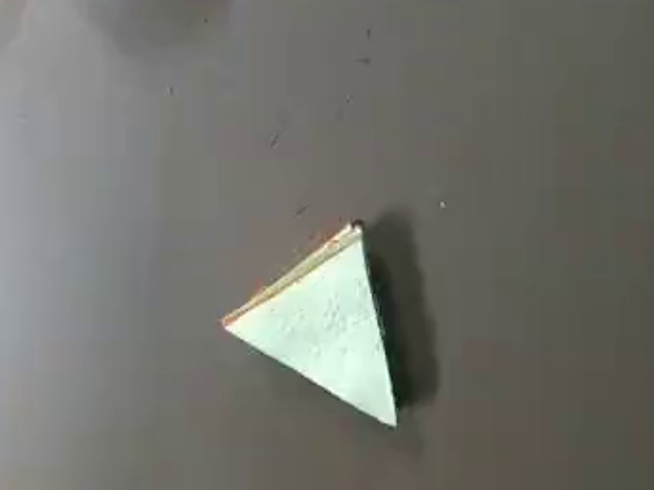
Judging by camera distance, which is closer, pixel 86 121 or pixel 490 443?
pixel 86 121

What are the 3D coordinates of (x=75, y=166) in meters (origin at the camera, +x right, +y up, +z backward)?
(-0.192, 0.060, -0.548)

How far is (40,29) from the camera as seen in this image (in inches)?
20.94

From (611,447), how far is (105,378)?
40.1 centimetres

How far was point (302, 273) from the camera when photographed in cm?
53.4

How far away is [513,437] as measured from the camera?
0.598 m

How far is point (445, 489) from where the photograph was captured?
0.601 metres

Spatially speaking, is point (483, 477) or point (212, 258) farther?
point (483, 477)

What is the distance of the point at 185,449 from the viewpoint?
0.585 m

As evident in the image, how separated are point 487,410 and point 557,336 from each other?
3.07 inches

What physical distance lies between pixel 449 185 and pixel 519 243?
6.8 centimetres

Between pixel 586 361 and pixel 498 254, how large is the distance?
0.354ft

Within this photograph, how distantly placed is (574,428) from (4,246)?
46.8 centimetres

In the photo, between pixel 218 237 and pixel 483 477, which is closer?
pixel 218 237

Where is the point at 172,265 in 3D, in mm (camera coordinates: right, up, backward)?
(-120, -16, -564)

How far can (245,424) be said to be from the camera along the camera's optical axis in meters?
0.585

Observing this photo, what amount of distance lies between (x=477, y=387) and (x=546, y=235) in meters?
0.127

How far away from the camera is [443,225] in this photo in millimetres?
571

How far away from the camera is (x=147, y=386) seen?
576 millimetres

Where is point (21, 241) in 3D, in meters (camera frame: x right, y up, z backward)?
(-0.239, 0.004, -0.553)

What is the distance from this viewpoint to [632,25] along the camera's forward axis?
55.7 cm
